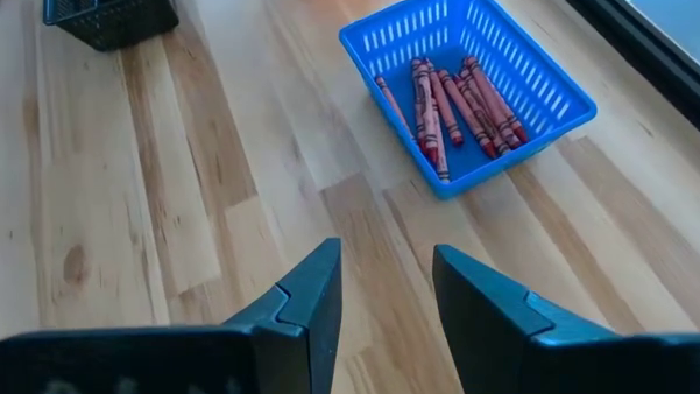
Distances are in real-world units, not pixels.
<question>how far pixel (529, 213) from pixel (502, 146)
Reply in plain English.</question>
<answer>roughly 2.1 inches</answer>
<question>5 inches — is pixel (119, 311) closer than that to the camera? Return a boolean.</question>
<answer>False</answer>
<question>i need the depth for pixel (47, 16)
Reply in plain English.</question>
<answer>About 13.2 inches from the camera.</answer>
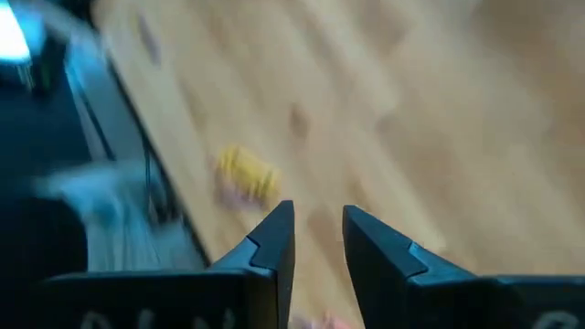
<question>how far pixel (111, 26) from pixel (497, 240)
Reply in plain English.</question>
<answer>roughly 26.3 inches</answer>
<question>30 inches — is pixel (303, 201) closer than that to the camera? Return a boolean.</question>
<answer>True</answer>
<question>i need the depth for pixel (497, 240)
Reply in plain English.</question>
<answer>About 10.4 inches from the camera.</answer>
